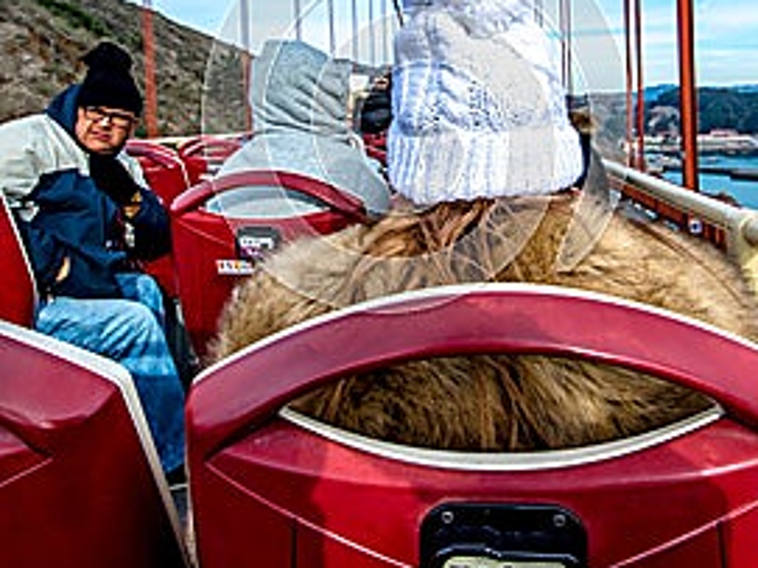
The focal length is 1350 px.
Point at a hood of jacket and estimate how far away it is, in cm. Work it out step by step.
Position in the image: (300, 90)
Endpoints: (253, 65), (348, 116)
Span in the image = √((348 − 253)² + (116 − 65)²) = 108 px
Physical span ≈ 24.8 cm
Distance = focal length × physical span ÷ span in the image = 1350 × 24.8 ÷ 108 = 310.0 cm
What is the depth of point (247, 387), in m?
2.044
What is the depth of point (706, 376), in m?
1.985
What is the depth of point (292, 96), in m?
3.195
